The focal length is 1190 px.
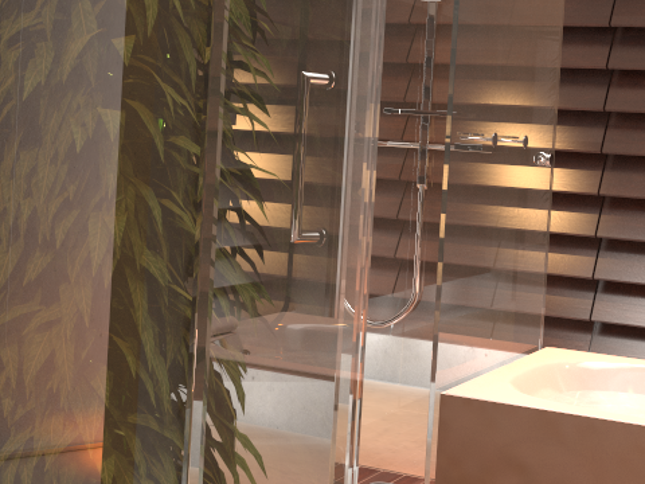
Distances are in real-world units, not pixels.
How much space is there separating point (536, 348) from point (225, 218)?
2787mm

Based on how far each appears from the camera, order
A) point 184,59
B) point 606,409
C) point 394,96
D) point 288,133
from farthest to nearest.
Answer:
point 394,96 > point 606,409 > point 288,133 > point 184,59

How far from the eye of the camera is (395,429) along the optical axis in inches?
163

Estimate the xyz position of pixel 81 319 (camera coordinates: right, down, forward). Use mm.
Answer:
(-247, 79, 1247)

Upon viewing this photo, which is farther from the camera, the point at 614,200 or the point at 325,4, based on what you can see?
the point at 614,200

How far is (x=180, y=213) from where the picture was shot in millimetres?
1183

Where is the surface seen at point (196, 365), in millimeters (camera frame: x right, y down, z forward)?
(-122, 120, 1183)

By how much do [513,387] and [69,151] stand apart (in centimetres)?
225

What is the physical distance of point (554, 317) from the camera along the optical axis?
551 cm

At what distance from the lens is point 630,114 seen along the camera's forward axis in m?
5.29

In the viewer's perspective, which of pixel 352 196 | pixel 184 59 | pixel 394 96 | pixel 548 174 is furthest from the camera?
pixel 394 96

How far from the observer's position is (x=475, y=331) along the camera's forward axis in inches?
130

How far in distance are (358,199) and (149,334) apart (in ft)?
1.12

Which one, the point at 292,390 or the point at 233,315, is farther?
the point at 292,390

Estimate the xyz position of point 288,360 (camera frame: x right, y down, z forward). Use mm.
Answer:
(-37, 130, 1318)

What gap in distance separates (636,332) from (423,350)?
1642mm

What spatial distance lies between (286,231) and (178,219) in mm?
147

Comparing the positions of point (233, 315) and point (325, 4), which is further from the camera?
point (325, 4)

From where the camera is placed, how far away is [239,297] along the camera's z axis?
1.22 meters

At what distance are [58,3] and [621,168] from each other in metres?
4.36

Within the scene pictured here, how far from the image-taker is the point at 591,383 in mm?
3635

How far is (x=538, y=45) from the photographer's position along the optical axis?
3.58 meters

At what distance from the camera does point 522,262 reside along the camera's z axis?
3622 mm
